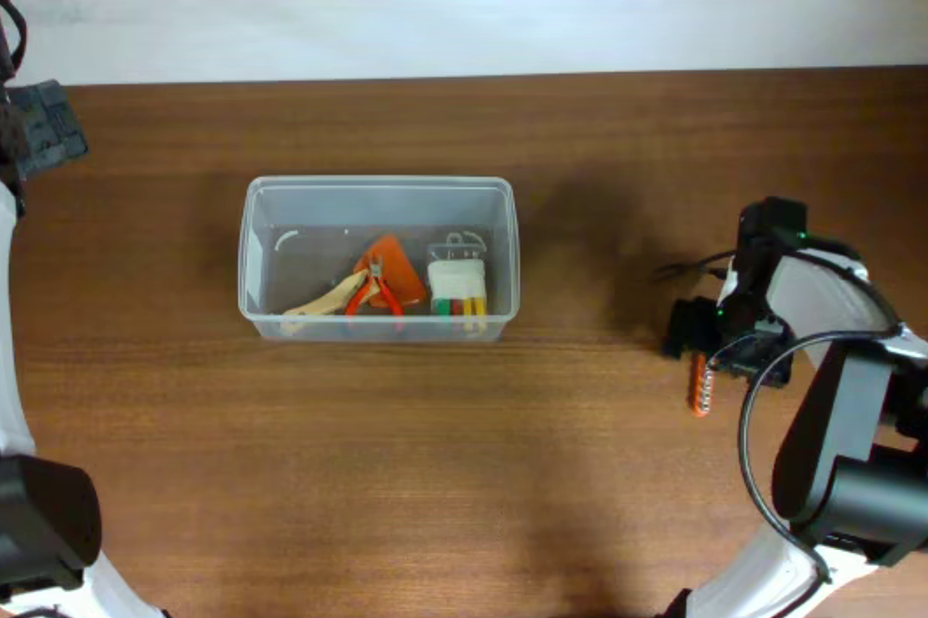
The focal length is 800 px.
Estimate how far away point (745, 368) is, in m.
0.841
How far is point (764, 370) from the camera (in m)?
0.833
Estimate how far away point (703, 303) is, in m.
0.869
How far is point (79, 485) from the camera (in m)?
0.506
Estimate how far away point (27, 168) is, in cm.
66.8
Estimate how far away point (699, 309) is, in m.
0.866
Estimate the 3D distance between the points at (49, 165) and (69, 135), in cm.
3.7
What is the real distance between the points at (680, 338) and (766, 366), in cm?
9.0
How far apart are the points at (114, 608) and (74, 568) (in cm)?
12.2
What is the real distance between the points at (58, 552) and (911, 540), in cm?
52.0
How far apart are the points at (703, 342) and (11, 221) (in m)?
0.673
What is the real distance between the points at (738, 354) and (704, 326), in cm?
4.7
